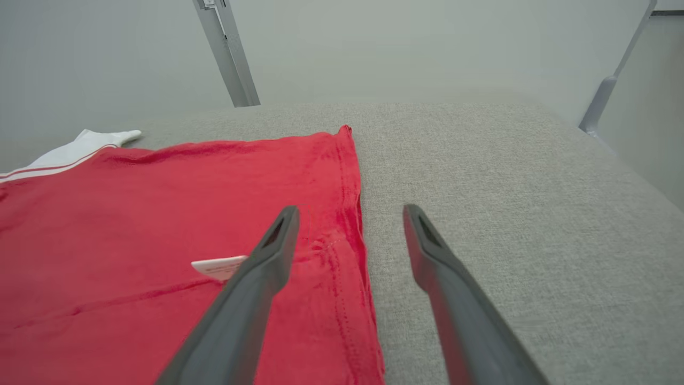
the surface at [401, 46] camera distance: 24 in
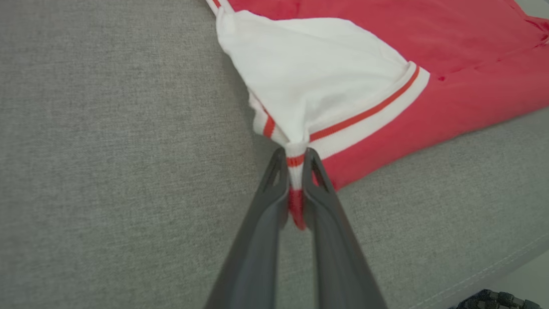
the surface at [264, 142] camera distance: 6 in
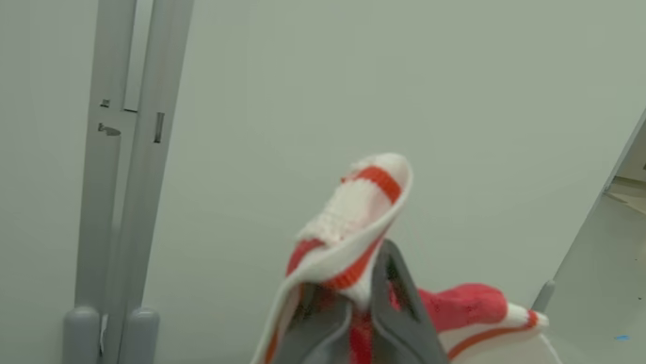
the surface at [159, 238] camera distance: 23 in
